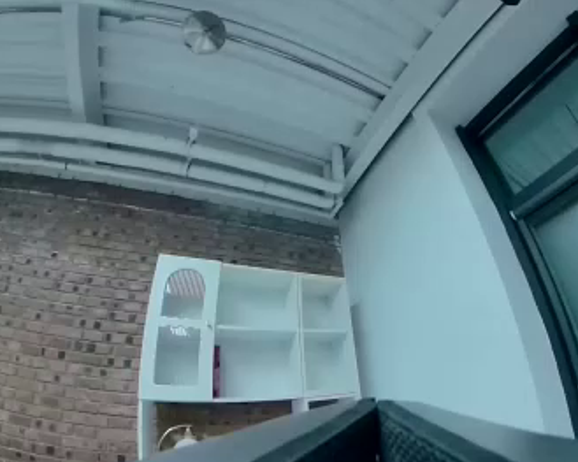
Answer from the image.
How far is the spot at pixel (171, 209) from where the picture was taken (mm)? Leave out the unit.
1899
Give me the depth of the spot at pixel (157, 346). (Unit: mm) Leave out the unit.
1105
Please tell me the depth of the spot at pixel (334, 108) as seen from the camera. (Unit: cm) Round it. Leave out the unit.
177
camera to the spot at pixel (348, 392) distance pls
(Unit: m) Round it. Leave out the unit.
1.17
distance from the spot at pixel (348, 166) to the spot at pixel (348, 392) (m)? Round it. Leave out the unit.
1.55
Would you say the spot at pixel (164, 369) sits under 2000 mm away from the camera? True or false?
True
